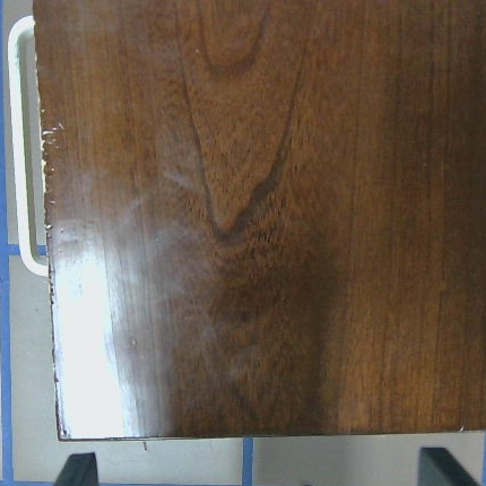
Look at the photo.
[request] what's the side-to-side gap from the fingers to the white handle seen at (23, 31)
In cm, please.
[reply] left: 13.6cm
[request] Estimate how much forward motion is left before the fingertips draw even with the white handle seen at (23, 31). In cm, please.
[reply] 19.8cm
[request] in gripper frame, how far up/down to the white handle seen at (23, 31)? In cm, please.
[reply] up: 19.2cm
